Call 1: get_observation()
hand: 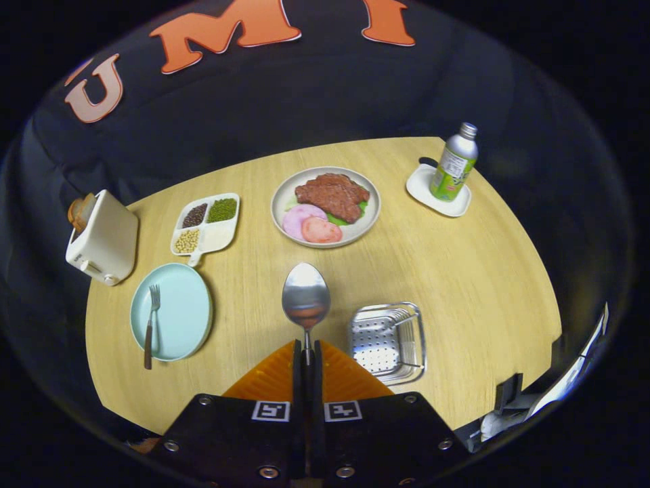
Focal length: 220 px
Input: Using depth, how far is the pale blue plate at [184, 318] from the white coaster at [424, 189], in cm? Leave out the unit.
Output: 55.2
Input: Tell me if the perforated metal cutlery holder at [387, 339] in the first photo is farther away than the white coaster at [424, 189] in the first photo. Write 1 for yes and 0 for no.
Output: 0
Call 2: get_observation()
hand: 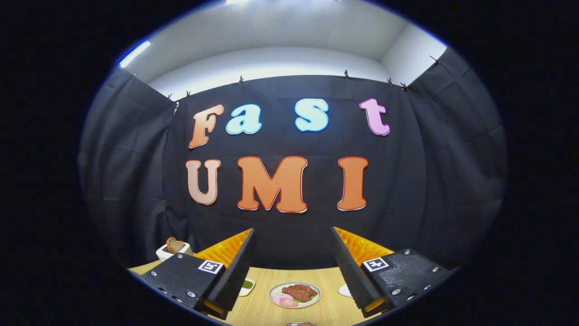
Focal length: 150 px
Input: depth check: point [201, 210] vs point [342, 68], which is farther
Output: point [342, 68]
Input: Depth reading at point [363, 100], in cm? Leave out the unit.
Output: 74.5
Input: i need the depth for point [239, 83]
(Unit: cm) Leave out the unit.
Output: 87.9
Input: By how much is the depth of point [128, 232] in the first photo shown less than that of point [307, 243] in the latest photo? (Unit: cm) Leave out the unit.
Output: 24.0
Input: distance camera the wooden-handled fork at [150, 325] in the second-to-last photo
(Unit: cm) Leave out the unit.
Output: 28.0
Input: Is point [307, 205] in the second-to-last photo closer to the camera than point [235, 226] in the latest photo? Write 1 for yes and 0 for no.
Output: 1
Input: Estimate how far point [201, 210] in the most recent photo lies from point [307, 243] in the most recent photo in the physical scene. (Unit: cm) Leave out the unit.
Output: 64.3
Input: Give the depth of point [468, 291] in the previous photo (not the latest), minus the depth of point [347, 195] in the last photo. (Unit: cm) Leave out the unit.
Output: -37.2
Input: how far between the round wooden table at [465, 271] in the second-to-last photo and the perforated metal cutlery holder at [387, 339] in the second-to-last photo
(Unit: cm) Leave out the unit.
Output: 18.6
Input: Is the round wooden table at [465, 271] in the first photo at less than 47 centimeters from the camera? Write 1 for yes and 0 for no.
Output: 1
